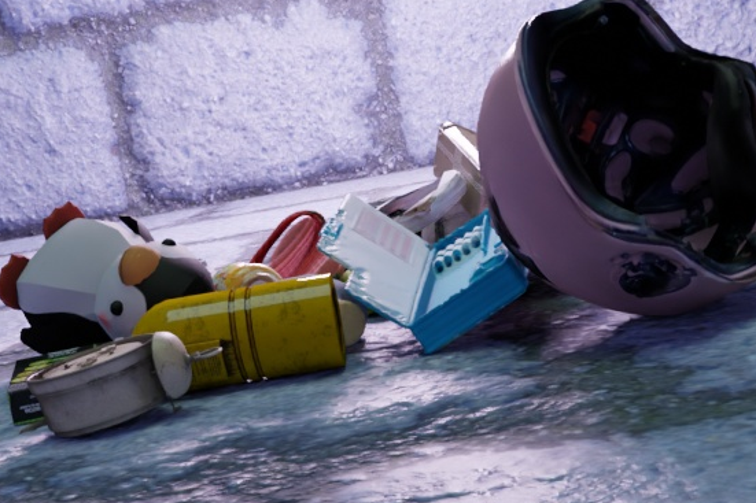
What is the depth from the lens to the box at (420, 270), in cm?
99.5
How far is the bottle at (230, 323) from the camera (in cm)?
91.6
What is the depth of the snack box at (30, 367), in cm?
98.7
